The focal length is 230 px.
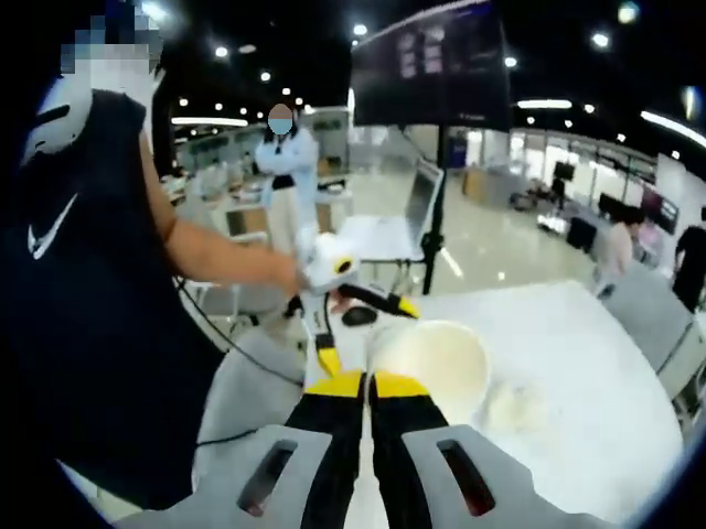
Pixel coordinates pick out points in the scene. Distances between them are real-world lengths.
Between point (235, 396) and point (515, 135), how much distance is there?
6109 millimetres

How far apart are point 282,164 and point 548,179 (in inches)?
213.31

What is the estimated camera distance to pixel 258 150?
1454 millimetres

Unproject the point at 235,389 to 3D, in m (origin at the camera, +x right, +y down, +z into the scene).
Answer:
(-0.213, 0.201, 0.306)

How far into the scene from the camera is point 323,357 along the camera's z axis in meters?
0.25

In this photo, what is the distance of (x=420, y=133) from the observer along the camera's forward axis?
531.2 cm

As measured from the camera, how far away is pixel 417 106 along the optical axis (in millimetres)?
466

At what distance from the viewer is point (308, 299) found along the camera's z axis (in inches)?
11.94

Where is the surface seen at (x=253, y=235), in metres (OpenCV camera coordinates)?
(-0.703, -0.209, 1.356)

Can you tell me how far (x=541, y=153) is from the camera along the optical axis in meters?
3.64

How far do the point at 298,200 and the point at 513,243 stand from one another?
3280 millimetres

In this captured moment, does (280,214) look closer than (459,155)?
Yes

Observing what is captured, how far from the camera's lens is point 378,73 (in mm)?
491

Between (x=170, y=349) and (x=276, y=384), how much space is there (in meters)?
0.23

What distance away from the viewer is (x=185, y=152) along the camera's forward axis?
4284mm

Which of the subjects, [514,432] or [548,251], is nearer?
[514,432]

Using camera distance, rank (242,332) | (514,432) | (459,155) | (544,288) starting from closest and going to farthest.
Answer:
(514,432) < (544,288) < (242,332) < (459,155)
